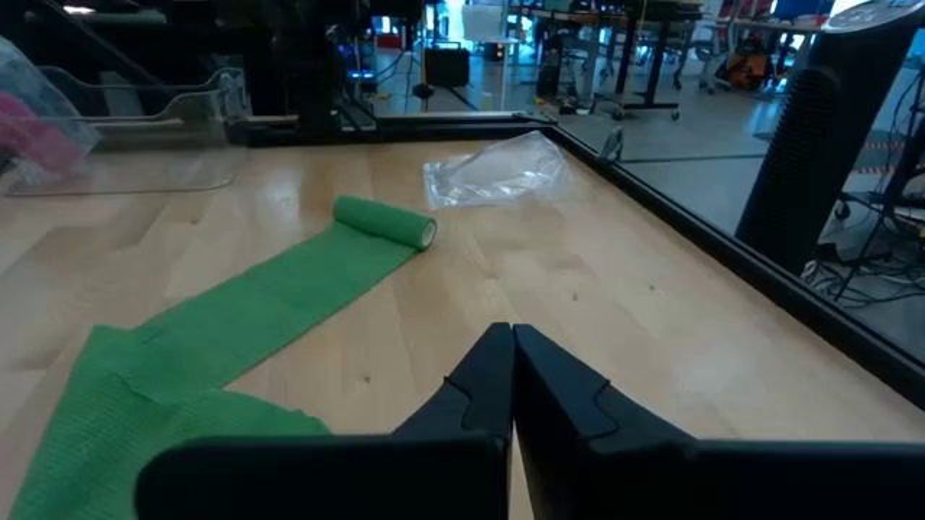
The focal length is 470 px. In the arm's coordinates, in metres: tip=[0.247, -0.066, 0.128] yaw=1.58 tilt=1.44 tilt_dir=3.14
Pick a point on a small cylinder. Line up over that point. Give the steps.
Small cylinder: at (385, 221)
Going straight down, the gripper lands: below the image
Error right in the image ≈ -0.078 m
Error up in the image ≈ 0.303 m
Image right, in the arm's axes = (cos(yaw), sin(yaw)) = (cos(1.58), sin(1.58)) = (-0.009, 1.000)
Image up, in the arm's axes = (-sin(yaw), cos(yaw)) = (-1.000, -0.009)
Move = error right × image right + error up × image up = -0.078 × (-0.009, 1.000) + 0.303 × (-1.000, -0.009) = (-0.302, -0.081) m
New position = tip + move = (0.247, -0.066) + (-0.302, -0.081) = (-0.055, -0.147) m
Distance to move = √((-0.302)² + (-0.081)²) = 0.313 m
Lined up already (within 0.02 m)? 0.313 ≥ 0.02, so no
